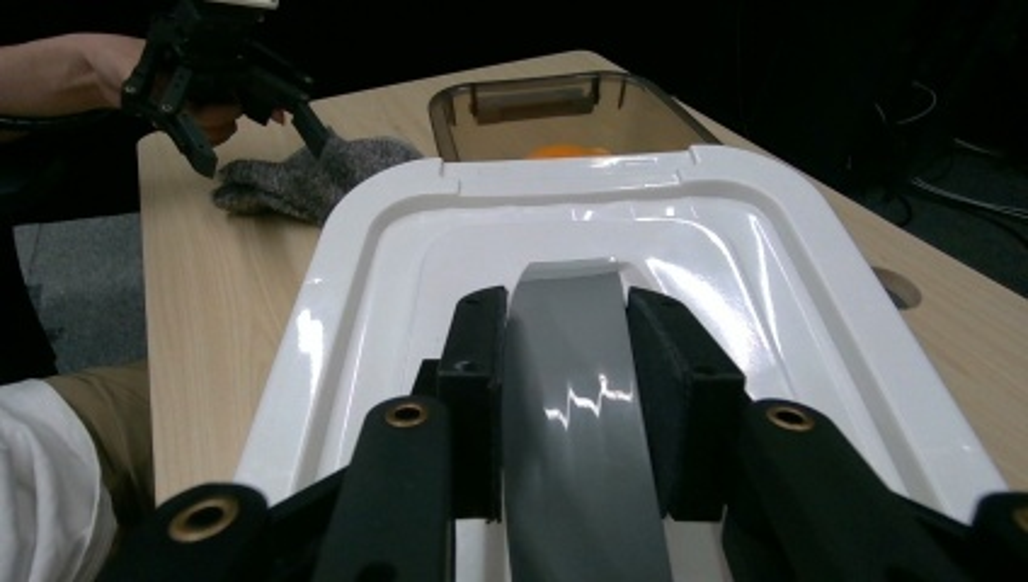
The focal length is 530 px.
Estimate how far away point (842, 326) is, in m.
0.138
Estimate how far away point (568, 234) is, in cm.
18.1
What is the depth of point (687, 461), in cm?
7.2
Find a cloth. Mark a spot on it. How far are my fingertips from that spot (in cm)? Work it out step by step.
Where the fingertips would meet: at (555, 321), depth ~ 11.2 cm
Cloth: at (297, 187), depth ~ 43.7 cm
Forward = object depth - fingertip depth = 43.7 - 11.2 = 32.5 cm
Right of the fingertips ~ -18.9 cm
Down from the fingertips ~ -9.2 cm
Straight-line distance = sqrt(forward**2 + right**2 + down**2) = sqrt(32.5**2 + (-18.9)**2 + (-9.2)**2) = 38.7 cm
